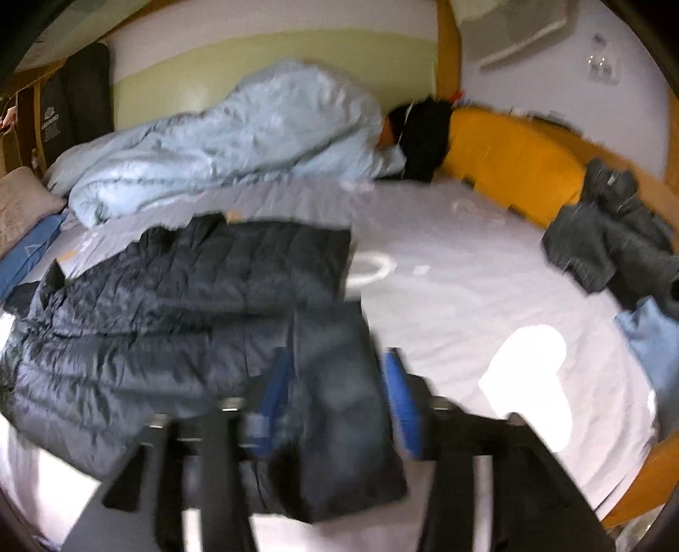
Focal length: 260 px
Camera distance of the spot at pixel 369,70, in inches?
Answer:
30.7 inches
Which is nearest the camera out of the spot at pixel 200,98 and the spot at pixel 303,286?
Answer:
The spot at pixel 303,286
The spot at pixel 316,90 — depth, in inches?
Answer:
20.9 inches
Which is the more faraway one, the spot at pixel 517,192 or the spot at pixel 500,298?
Answer:
The spot at pixel 517,192
What's the camera depth reading for the spot at pixel 396,127, in inches?
Answer:
30.7 inches
what is distance between the spot at pixel 200,98 and the spot at pixel 500,298
In inches, please.
Answer:
45.6 inches
Distance of the spot at pixel 316,90 relative to the spot at pixel 369,70, in inches?
Answer:
19.1 inches
